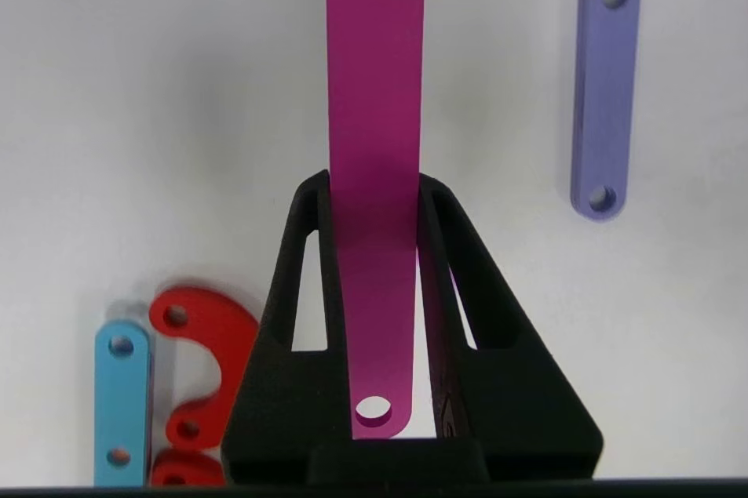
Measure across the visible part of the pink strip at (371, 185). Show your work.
Real size ≈ 2.0 cm
Edge pixels: (330, 185), (418, 185)
Size in the image = 418 - 330 = 88 px
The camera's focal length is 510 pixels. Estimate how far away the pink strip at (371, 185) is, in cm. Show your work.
Depth = focal length * real size / size in the image = 510 * 2.0 / 88 = 11.6 cm
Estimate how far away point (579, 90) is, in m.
0.181
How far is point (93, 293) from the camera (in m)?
0.199
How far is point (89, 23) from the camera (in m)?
0.176
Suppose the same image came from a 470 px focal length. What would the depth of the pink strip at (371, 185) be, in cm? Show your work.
Depth = focal length * real size / size in the image = 470 * 2.0 / 88 = 10.7 cm
